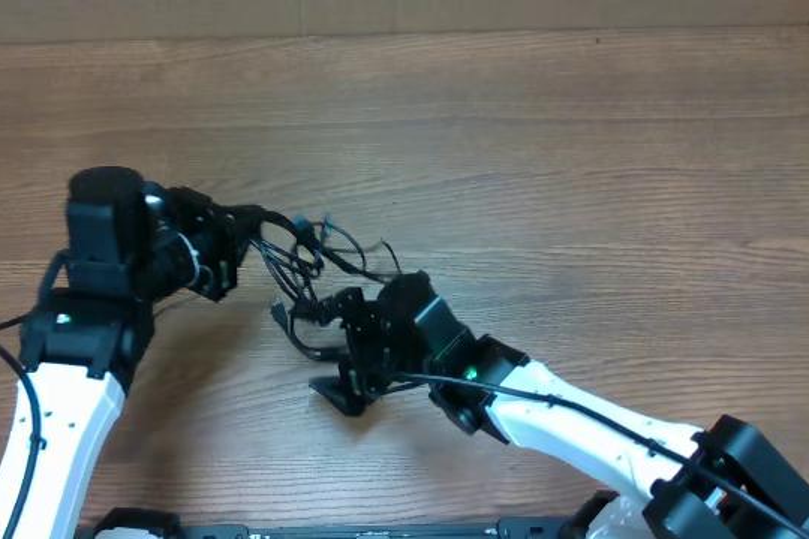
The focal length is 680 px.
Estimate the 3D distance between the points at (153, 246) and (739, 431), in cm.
46.1
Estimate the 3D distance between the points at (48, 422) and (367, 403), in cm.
36.7
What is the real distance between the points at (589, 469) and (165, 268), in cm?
38.1
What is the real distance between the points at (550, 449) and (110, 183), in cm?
41.6
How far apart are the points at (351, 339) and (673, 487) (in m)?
0.35
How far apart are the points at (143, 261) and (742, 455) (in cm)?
46.1
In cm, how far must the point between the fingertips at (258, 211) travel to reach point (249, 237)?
4.9
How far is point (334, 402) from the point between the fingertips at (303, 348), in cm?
7.5
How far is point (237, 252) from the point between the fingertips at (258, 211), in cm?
7.8
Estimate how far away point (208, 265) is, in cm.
63.2
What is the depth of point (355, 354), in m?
0.72
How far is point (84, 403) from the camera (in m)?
0.47
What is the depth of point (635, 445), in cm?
47.9
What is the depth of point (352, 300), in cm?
75.9
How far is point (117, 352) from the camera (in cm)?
49.3
